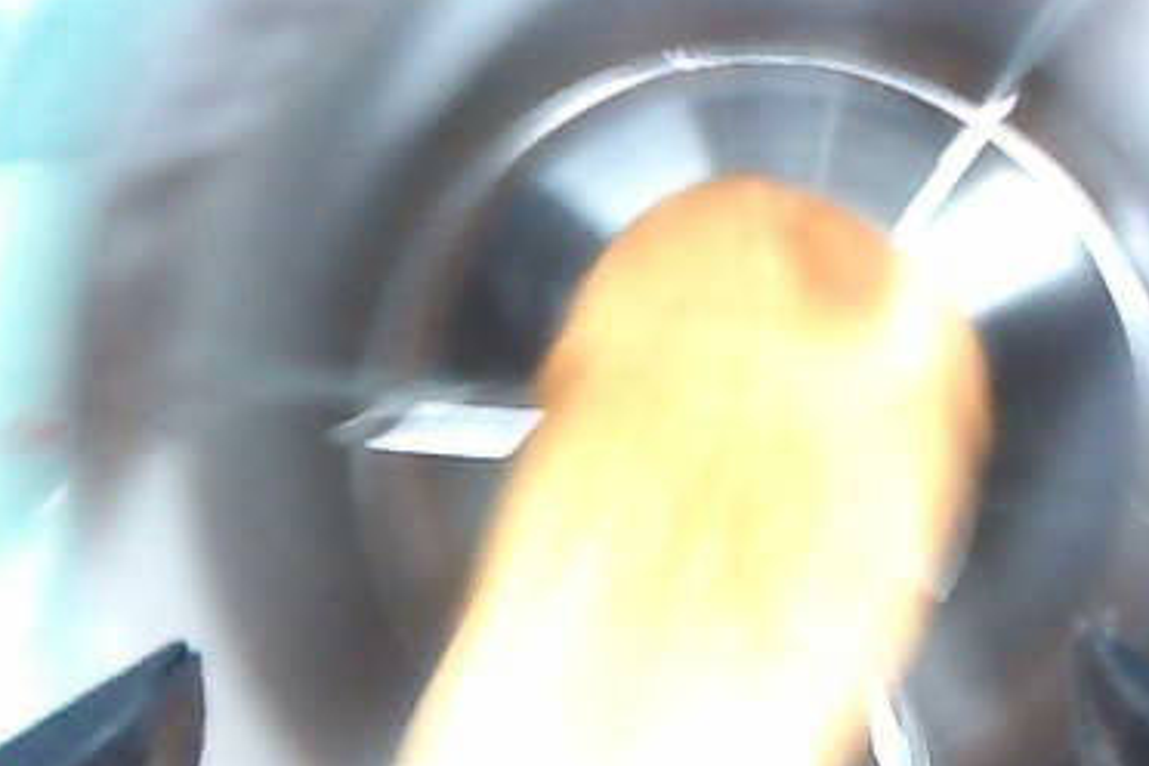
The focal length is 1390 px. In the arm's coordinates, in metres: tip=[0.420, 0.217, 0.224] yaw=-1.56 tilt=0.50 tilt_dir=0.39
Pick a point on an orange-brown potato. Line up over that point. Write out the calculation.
Orange-brown potato: pixel (739, 492)
Spot straight below the gripper: (713, 632)
Error right in the image ≈ 0.003 m
Error up in the image ≈ 0.016 m
Image right, in the arm's axes = (cos(yaw), sin(yaw)) = (cos(-1.56), sin(-1.56)) = (0.011, -1.000)
Image up, in the arm's axes = (-sin(yaw), cos(yaw)) = (1.000, 0.011)
Move = error right * image right + error up * image up = 0.003 * (0.011, -1.000) + 0.016 * (1.000, 0.011) = (0.016, -0.003) m
Target = tip + move = (0.420, 0.217) + (0.016, -0.003) = (0.436, 0.214) m
Distance to move = sqrt(0.016^2 + (-0.003)^2) = 0.016 m
Lined up to begin with (within 0.02 m)? 0.016 < 0.02, so yes
